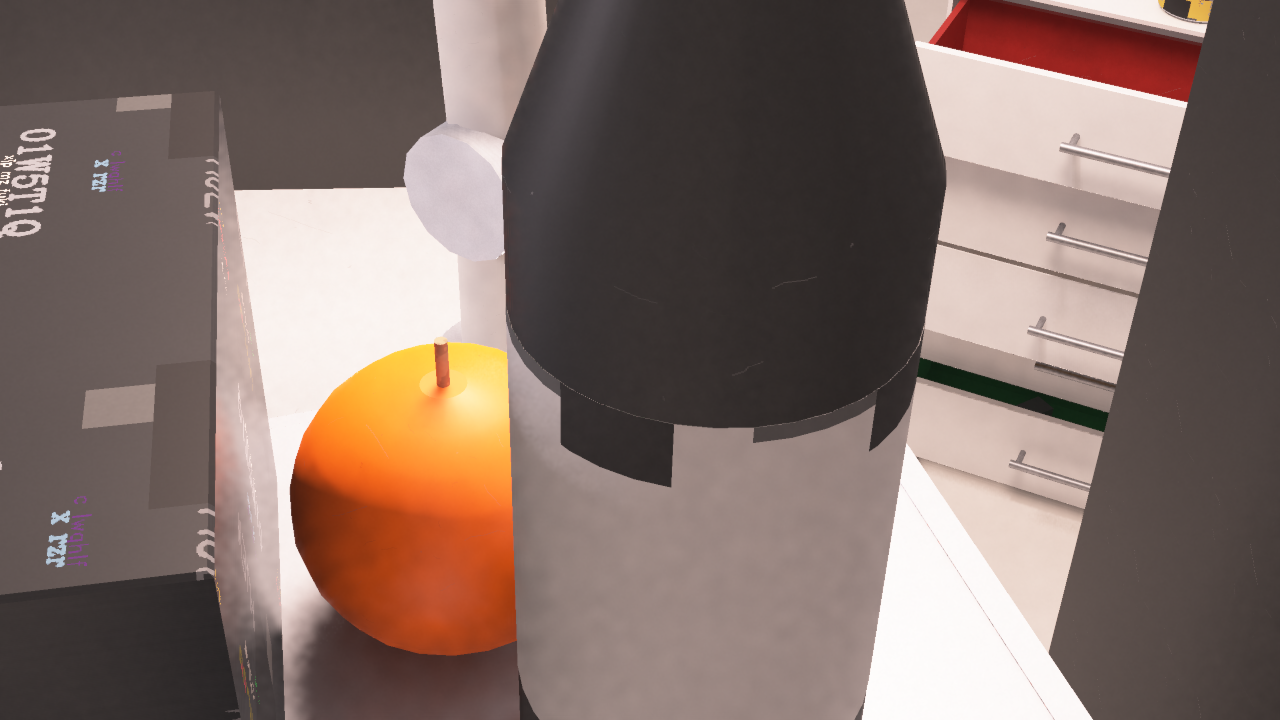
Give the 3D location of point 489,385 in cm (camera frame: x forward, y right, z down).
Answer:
(31.4, -2.8, 0.5)

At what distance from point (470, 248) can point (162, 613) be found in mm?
595

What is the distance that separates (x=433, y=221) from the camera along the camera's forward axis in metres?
0.810

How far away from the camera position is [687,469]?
0.220 meters

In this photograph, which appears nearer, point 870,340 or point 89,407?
point 870,340

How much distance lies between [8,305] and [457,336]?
0.637 metres

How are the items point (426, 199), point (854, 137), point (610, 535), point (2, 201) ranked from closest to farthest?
point (854, 137), point (610, 535), point (2, 201), point (426, 199)

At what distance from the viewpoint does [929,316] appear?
6.834ft

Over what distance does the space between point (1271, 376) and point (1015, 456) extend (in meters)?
1.268

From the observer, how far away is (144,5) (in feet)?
3.248

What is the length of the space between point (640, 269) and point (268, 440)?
17.7 centimetres

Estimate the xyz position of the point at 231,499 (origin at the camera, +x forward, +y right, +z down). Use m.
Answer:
(0.252, -0.062, 0.021)

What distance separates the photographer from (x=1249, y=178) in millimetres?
1011

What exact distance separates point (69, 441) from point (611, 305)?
0.272ft

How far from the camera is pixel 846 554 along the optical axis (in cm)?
24.0

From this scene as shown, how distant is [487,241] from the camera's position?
795 millimetres

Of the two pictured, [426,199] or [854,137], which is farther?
[426,199]

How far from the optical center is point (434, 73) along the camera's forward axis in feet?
3.380

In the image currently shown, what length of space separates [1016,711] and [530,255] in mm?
165

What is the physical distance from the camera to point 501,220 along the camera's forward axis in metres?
0.782

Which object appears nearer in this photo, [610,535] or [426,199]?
[610,535]

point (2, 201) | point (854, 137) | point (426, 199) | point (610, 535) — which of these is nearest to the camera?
point (854, 137)

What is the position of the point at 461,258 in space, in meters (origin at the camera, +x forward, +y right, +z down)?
(0.834, -0.089, -0.051)
